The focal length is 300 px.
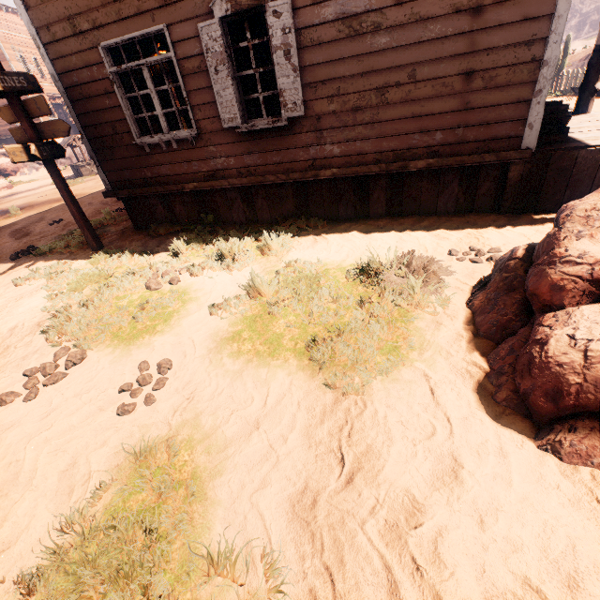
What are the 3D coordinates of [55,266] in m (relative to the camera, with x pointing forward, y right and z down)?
(5.85, -4.76, -0.65)

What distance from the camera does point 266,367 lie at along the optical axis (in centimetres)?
282

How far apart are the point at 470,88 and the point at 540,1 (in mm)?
979

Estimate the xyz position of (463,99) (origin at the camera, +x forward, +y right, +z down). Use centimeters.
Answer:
(422, 230, -281)

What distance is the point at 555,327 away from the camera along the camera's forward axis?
2021 mm

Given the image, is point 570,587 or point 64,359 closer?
point 570,587

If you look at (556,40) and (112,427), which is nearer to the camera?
(112,427)

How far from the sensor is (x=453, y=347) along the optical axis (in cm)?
272

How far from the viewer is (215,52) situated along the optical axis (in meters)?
4.65

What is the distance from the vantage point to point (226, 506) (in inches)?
74.8

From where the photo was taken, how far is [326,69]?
4441mm

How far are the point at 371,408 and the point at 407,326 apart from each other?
3.42 ft

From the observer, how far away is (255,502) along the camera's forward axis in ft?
6.15

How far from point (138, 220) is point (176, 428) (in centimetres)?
630

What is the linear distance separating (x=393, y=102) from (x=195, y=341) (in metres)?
4.37

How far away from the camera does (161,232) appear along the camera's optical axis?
6582 millimetres

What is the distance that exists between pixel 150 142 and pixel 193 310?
399 cm

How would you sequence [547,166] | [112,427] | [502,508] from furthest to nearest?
[547,166]
[112,427]
[502,508]

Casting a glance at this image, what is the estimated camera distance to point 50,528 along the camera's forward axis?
6.38 ft

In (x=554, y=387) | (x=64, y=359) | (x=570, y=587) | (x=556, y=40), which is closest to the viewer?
(x=570, y=587)

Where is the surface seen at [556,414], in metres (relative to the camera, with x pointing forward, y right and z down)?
(1.87, 1.60, 0.72)

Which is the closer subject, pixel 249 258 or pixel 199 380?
pixel 199 380

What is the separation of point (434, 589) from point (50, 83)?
4896cm
